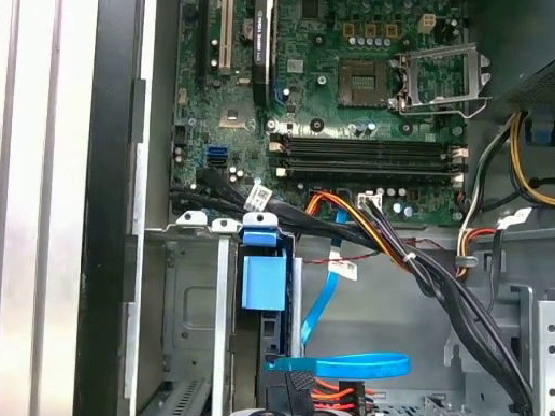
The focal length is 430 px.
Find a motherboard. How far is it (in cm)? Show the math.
Pixel: (310, 62)
Edges: (177, 78), (468, 96)
Size in the image = sqrt((468 - 177)^2 + (96 - 78)^2) = 292 px
Actual size ≈ 24.3 cm
Depth = focal length * actual size / size in the image = 430 * 24.3 / 292 = 35.8 cm
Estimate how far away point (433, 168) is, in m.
0.346
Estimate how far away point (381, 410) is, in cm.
33.9
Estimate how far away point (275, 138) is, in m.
0.338
